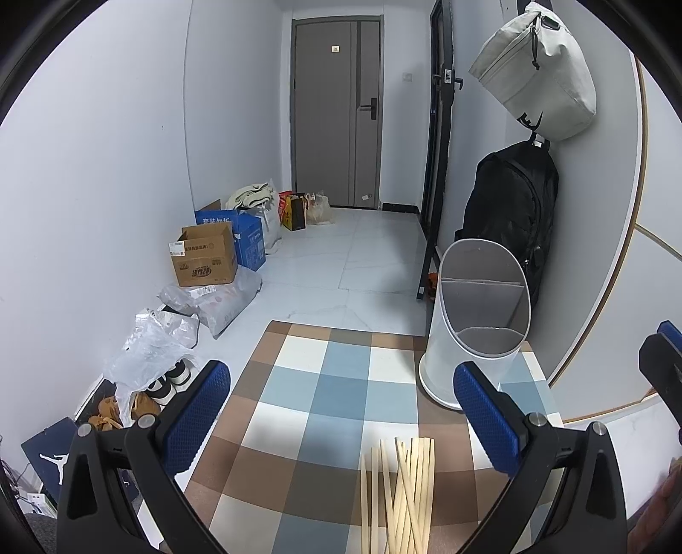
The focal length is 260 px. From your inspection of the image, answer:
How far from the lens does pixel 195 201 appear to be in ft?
3.681

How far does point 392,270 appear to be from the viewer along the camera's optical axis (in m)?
1.414

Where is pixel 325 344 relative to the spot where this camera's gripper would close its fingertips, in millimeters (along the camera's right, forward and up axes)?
(-20, 247, -42)

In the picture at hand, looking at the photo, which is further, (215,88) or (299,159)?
(299,159)

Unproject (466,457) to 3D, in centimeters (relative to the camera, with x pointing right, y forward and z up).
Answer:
(13.8, 22.1, -18.1)

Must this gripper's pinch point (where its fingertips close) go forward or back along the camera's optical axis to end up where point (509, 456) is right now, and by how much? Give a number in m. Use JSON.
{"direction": "back", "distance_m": 0.076}

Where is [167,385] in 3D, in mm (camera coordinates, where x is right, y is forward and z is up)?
(-545, 663, -296)

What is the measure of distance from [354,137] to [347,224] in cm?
86.9

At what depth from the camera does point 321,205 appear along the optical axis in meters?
1.950

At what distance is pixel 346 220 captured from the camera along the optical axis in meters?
2.128

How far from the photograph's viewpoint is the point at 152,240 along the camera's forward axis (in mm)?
862

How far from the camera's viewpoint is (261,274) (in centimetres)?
135.4

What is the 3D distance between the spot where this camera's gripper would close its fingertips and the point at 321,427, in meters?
0.178

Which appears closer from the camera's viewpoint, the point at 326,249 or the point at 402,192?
the point at 326,249

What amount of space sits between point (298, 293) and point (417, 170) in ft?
5.567

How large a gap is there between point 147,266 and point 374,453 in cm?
105.2

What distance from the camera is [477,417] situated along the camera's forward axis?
0.260 feet

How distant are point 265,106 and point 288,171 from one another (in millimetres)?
718

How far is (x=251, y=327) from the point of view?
1008 millimetres

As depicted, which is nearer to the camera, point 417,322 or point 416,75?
point 417,322

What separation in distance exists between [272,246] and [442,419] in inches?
57.85

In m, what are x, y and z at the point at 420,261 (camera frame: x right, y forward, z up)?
(0.483, 1.526, 0.184)

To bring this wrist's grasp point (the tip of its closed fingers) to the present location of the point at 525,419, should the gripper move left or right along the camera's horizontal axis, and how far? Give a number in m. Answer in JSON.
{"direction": "right", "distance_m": 0.059}

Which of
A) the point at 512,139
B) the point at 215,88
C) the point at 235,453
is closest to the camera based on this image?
the point at 235,453

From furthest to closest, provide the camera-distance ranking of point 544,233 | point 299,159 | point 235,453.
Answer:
point 299,159, point 544,233, point 235,453

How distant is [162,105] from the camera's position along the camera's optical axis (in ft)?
2.301

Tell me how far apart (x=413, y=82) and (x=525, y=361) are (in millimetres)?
2379
